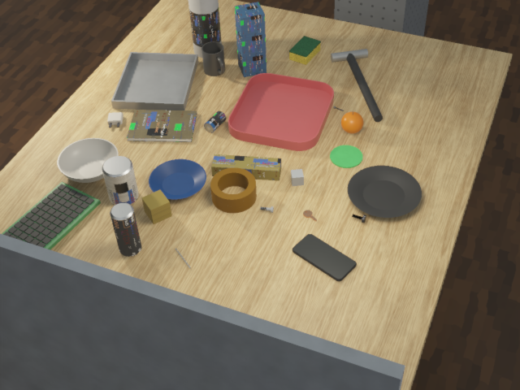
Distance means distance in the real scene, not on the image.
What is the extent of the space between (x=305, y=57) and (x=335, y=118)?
10.50 inches

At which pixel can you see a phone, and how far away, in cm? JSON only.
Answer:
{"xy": [324, 257], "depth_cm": 171.3}

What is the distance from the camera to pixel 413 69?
2218 mm

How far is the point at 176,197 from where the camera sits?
1849mm

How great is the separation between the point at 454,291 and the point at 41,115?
1.866 metres

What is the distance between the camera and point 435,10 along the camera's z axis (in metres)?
3.686

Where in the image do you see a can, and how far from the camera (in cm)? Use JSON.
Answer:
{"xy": [126, 229], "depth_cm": 167.2}

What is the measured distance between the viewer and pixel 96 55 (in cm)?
350.6

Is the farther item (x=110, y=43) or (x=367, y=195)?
(x=110, y=43)

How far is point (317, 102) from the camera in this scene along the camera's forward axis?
2.118 meters

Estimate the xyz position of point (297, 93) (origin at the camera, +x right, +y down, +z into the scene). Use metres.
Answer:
(0.109, -0.292, 2.149)

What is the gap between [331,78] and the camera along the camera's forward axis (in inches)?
86.64

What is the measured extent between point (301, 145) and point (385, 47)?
21.41 inches

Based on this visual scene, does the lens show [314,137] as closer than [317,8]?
Yes

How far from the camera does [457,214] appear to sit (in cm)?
180.5

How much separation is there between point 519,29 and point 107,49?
1.959 metres

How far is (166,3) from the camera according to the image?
252.3 centimetres

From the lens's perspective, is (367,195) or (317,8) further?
(317,8)

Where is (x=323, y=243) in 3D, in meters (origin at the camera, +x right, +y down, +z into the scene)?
(0.149, 0.113, 1.742)
